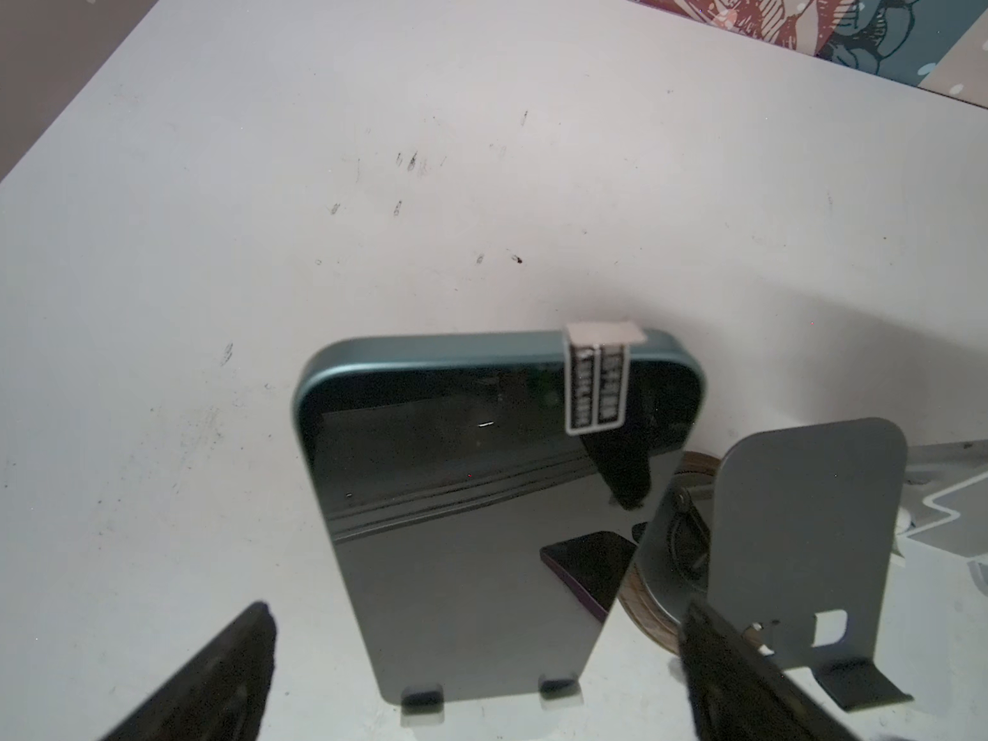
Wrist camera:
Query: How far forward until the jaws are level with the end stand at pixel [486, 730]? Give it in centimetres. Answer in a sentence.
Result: The end stand at pixel [486, 730] lies ahead of the gripper tips, along the gripper axis, by 4.2 centimetres.
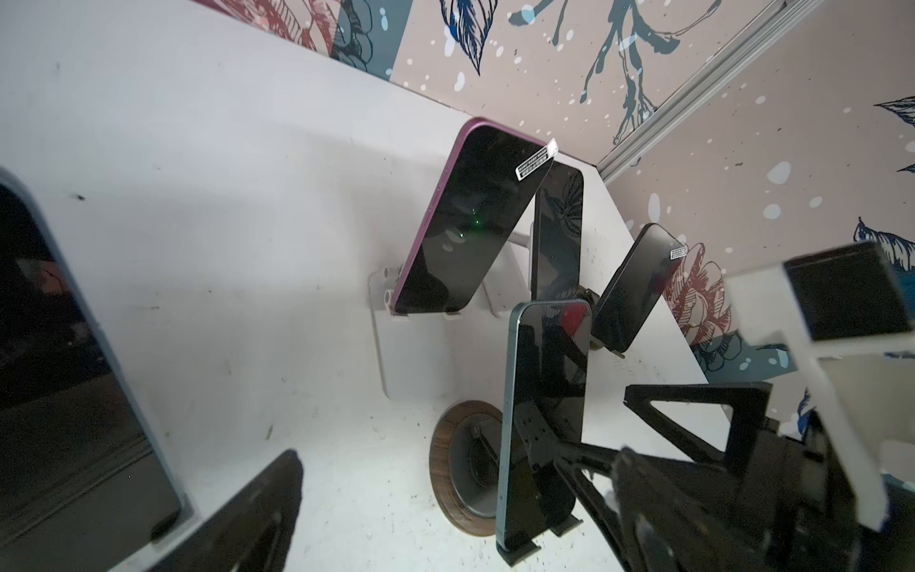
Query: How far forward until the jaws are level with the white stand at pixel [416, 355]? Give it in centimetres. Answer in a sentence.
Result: The white stand at pixel [416, 355] lies ahead of the gripper tips, along the gripper axis, by 16.4 centimetres.
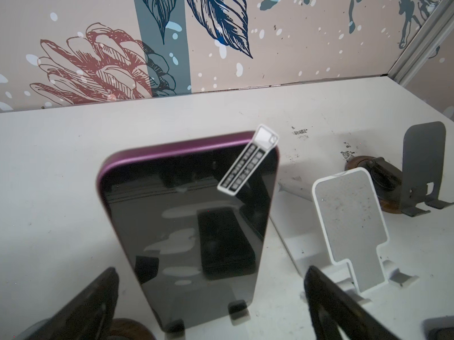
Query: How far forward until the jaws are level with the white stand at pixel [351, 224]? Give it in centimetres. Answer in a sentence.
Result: The white stand at pixel [351, 224] lies ahead of the gripper tips, along the gripper axis, by 6.4 centimetres.
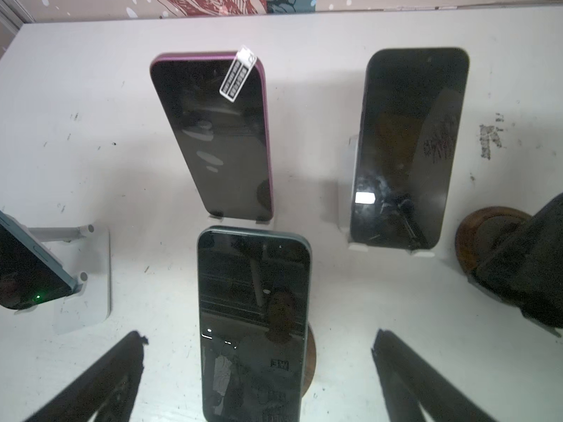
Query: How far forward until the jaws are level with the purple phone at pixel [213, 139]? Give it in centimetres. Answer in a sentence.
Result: The purple phone at pixel [213, 139] lies ahead of the gripper tips, along the gripper axis, by 11.5 centimetres.
